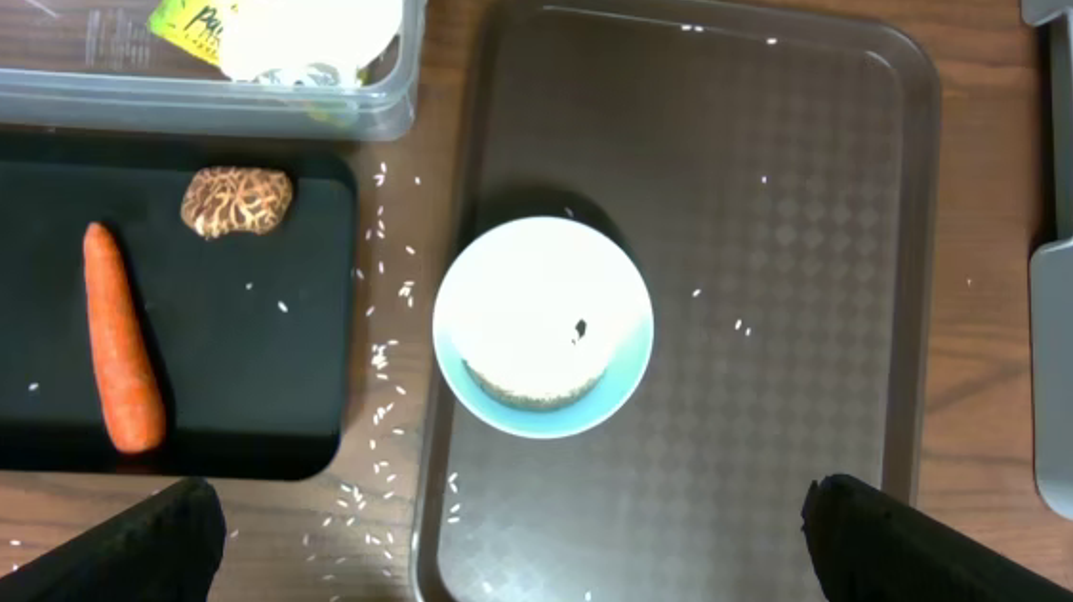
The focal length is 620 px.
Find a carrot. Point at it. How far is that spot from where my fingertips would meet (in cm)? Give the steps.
Where the fingertips would meet: at (510, 509), depth ≈ 9.5 cm
Carrot: at (134, 412), depth ≈ 34.4 cm
Ahead = object depth - fingertip depth = 34.4 - 9.5 = 24.9 cm
Right of the fingertips ≈ -21.3 cm
Down from the fingertips ≈ 3.5 cm
Distance = √(ahead² + right² + down²) = √(24.9² + (-21.3)² + 3.5²) = 33.0 cm
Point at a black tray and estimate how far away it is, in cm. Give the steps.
Location: (6, 191)
Edges: (117, 471), (130, 138)
Span in the image = √((130 - 117)² + (471 - 138)²) = 333 px
True span ≈ 19.6 cm
Depth = focal length × true span / span in the image = 620 × 19.6 / 333 = 36.5 cm
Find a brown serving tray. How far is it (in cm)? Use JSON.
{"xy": [706, 124], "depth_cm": 39.7}
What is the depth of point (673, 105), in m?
0.397
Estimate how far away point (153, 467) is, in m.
0.350
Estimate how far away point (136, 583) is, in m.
0.074
